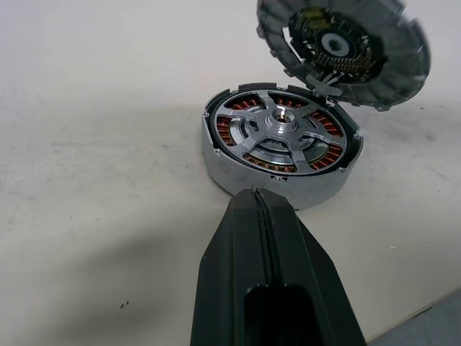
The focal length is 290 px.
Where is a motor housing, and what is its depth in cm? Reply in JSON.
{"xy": [228, 166], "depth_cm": 14.6}
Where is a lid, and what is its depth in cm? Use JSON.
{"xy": [392, 53], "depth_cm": 12.2}
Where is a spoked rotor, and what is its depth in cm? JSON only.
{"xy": [280, 122], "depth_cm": 16.7}
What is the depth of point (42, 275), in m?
0.12
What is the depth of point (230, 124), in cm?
16.7
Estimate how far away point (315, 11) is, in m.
0.13
